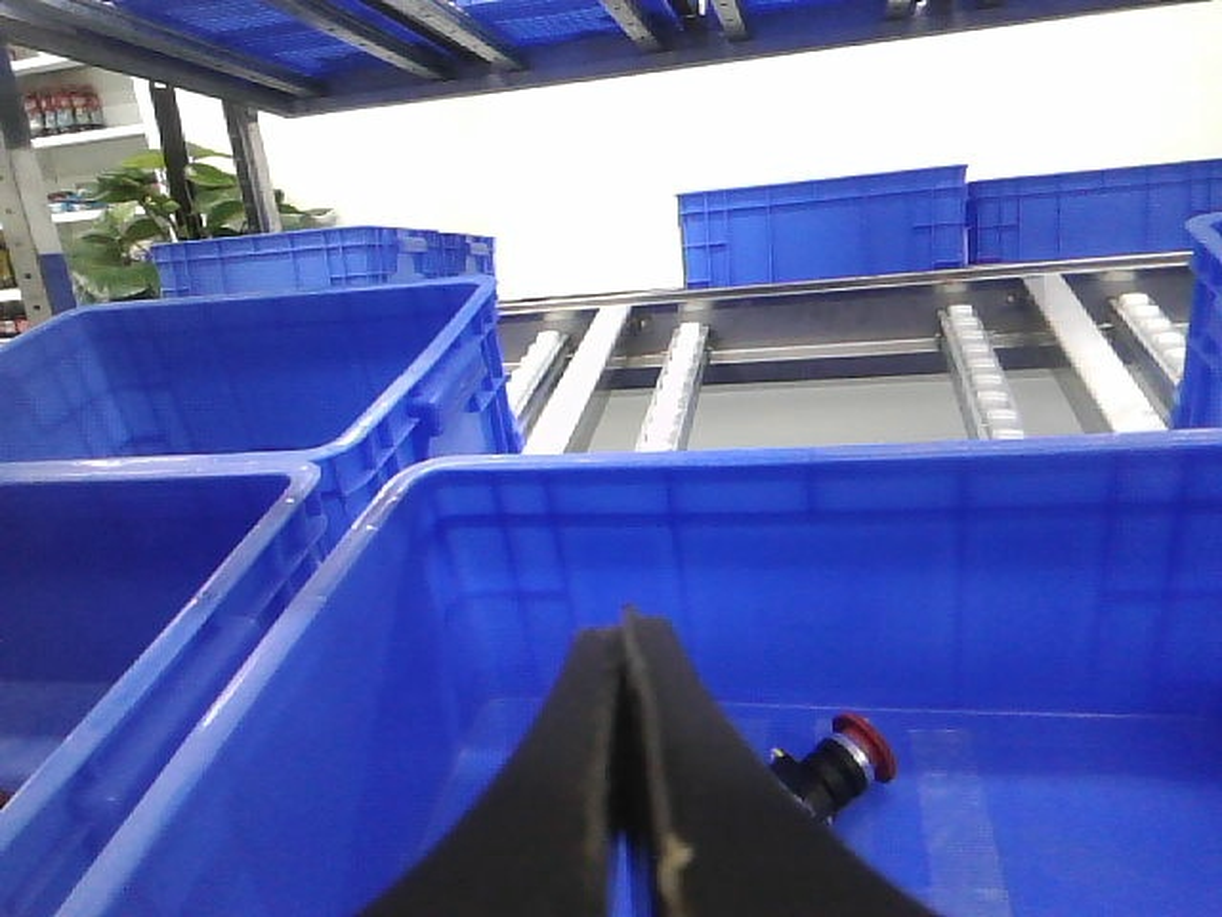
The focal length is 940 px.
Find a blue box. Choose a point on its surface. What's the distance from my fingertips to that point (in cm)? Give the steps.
Where the fingertips would meet: at (629, 694), depth ≈ 11.7 cm
Blue box: at (898, 220), depth ≈ 141.9 cm
Forward = object depth - fingertip depth = 141.9 - 11.7 = 130.2 cm
Right of the fingertips ≈ 43.7 cm
Down from the fingertips ≈ -35.6 cm
Distance = √(forward² + right² + down²) = √(130.2² + 43.7² + (-35.6)²) = 141.9 cm
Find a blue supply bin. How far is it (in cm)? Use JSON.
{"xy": [1007, 600], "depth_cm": 46.9}
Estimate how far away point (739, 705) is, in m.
0.53
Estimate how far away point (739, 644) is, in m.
0.51
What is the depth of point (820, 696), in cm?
51.8
